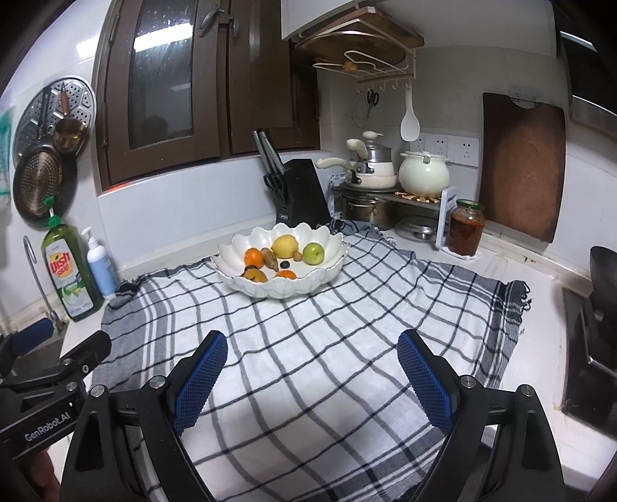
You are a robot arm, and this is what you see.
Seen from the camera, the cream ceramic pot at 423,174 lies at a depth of 57.7 cm.
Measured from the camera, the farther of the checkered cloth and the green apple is the green apple.
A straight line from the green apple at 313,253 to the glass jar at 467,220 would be 41.3 cm long.
